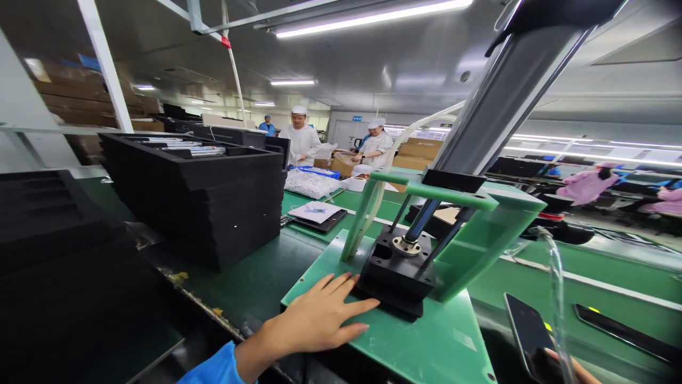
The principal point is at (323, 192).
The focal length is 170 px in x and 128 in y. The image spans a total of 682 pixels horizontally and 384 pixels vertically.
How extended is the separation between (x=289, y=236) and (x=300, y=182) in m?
0.498

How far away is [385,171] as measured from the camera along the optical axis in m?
0.285

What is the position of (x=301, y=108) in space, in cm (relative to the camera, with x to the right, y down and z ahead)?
(-21.5, -109.3, 161.8)

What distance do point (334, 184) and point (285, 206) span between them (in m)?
0.418

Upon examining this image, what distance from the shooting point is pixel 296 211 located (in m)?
0.744

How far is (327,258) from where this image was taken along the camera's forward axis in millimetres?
384

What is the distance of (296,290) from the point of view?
0.979ft

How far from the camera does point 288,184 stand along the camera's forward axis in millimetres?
1018

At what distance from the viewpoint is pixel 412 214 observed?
2.744 feet

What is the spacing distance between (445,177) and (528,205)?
0.112 metres

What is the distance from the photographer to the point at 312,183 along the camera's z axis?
1.005 metres

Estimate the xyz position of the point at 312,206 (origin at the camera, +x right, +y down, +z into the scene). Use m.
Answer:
(-0.053, 0.090, 0.811)

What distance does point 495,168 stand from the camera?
16.818 ft

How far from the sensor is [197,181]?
282 millimetres

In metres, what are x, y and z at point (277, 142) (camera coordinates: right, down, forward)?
(-0.325, -0.472, 1.179)
